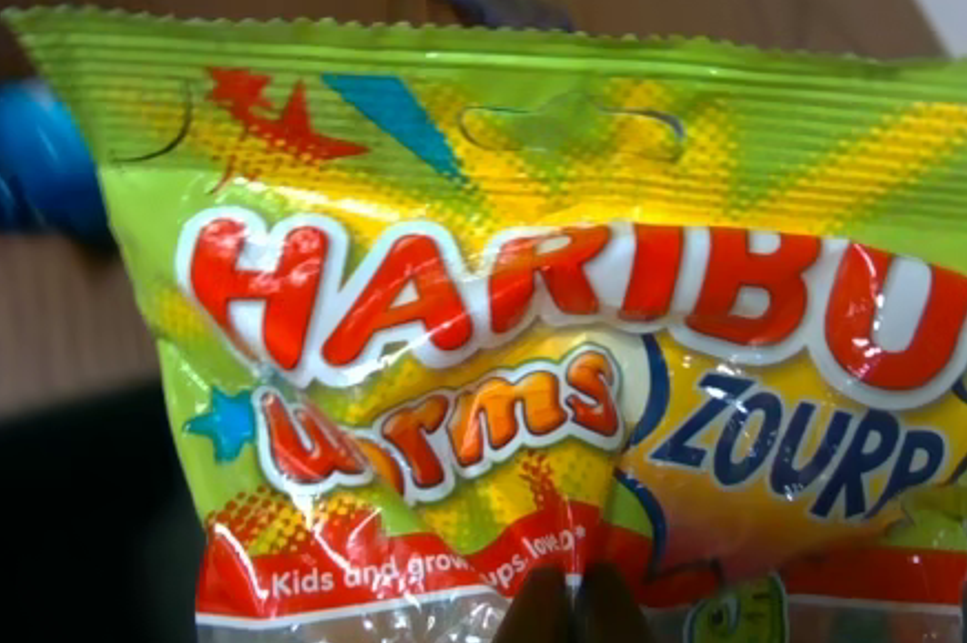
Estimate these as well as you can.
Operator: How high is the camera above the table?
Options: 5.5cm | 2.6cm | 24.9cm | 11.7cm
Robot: 24.9cm
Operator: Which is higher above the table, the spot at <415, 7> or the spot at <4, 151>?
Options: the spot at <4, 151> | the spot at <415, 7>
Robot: the spot at <4, 151>
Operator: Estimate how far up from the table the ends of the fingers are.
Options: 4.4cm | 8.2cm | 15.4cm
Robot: 15.4cm
